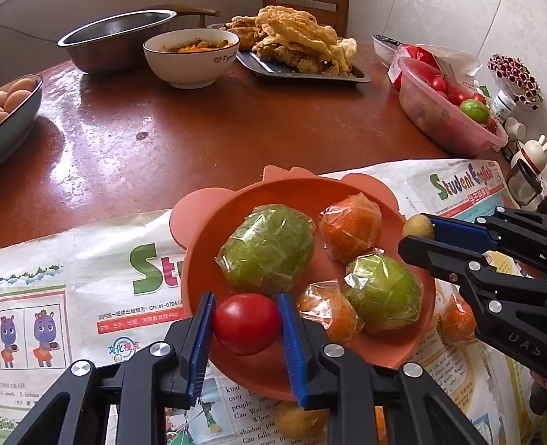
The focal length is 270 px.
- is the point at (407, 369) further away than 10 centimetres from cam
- no
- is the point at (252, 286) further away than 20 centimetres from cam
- no
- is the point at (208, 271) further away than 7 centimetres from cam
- yes
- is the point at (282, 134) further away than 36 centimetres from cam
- no
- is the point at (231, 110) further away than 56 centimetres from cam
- no
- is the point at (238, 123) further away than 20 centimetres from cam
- yes
